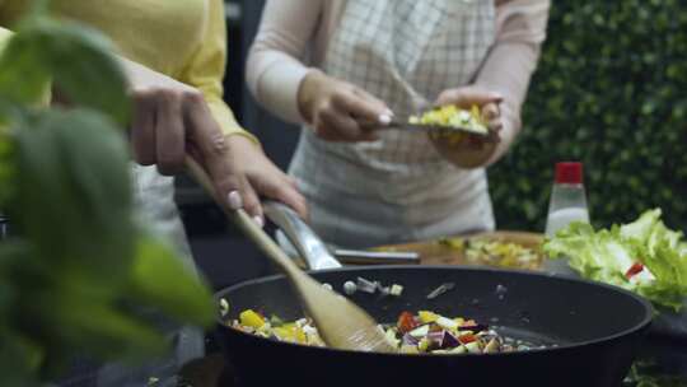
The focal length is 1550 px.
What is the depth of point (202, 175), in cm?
109.8
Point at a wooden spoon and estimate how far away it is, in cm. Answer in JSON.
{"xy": [311, 292], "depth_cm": 95.1}
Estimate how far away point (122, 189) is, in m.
0.557
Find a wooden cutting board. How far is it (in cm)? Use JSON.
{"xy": [458, 252], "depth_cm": 173.8}
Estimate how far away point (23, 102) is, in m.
0.577
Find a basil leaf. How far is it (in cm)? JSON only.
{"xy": [75, 191], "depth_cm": 55.0}
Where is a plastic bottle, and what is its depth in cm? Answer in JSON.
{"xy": [565, 209], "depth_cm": 158.1}
